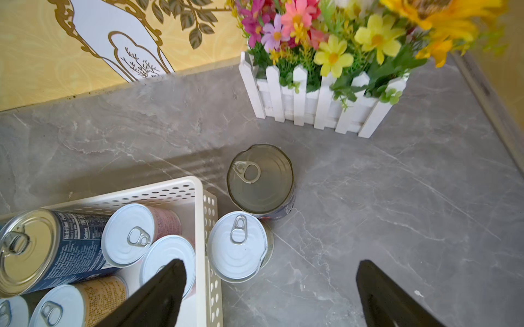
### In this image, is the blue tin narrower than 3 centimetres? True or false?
false

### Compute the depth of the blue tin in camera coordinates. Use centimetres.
19.7

